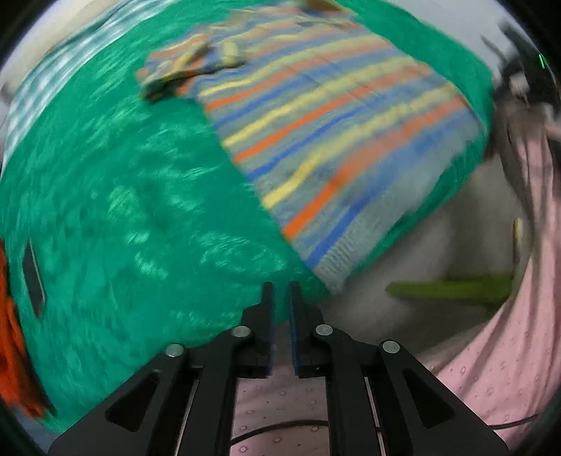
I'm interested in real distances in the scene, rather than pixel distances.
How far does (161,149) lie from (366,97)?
22.8 centimetres

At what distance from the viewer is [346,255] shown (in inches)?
6.26

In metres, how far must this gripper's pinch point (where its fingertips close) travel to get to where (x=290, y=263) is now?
0.035

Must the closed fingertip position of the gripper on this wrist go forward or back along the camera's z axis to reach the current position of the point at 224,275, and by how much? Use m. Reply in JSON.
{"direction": "forward", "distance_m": 0.032}

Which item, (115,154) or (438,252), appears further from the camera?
(438,252)

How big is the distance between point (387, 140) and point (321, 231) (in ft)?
0.349

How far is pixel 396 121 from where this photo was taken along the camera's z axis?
0.170 meters

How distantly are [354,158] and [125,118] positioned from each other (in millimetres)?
319

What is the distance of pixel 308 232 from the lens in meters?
0.163

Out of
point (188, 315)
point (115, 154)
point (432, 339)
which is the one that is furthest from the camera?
point (432, 339)

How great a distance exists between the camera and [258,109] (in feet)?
0.637

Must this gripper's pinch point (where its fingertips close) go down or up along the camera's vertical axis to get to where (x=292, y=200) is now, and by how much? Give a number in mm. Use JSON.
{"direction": "up", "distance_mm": 60}

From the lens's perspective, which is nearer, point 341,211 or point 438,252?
point 341,211

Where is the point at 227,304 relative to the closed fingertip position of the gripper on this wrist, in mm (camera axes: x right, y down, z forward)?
(-37, 21, 27)

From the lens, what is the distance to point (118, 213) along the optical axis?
7.54 inches

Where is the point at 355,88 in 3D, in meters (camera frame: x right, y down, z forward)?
(0.086, -0.157, 0.184)

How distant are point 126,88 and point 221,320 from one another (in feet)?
1.363

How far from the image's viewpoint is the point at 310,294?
0.163m

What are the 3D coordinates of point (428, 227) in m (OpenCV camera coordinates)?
(0.499, -0.019, 0.578)

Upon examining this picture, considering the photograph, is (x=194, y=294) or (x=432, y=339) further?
(x=432, y=339)

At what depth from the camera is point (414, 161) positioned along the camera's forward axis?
0.158 m

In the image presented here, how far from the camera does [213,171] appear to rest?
18.8cm

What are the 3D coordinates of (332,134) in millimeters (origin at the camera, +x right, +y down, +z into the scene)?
(50, -86, 171)

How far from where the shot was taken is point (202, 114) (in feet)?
0.682

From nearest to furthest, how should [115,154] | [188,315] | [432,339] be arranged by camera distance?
[188,315]
[115,154]
[432,339]

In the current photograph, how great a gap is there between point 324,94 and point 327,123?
0.149 ft

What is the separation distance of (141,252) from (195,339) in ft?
0.315
